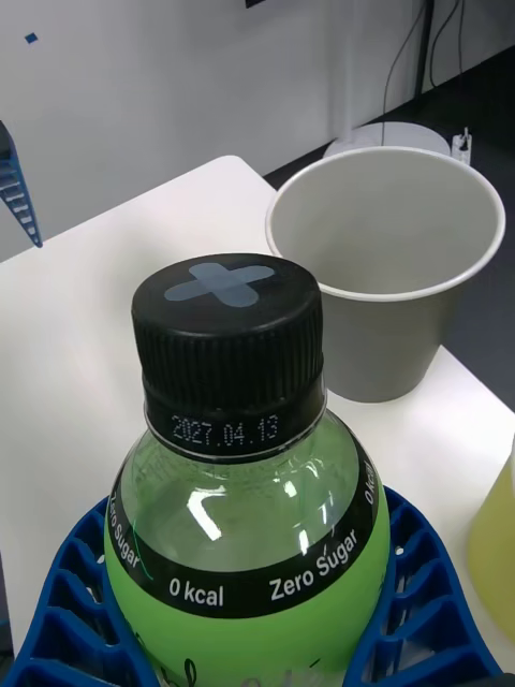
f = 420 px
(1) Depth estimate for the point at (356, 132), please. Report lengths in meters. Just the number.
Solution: 2.122
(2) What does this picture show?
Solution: A bottle of green liquid with a black cap sits between blue gripper fingers, with a gray cup behind it on a white table and part of a yellow object at the right edge.
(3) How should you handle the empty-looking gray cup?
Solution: I should grip it gently around the side, since squeezing too hard could crush or tip it.
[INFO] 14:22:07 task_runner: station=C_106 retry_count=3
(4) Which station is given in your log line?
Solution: The station in the log line is C_106.
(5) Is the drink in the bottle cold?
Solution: I can't tell how cold the drink is from a photo.
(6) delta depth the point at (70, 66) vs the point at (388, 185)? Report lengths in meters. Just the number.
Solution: 0.902
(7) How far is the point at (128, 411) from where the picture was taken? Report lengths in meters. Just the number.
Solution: 0.580
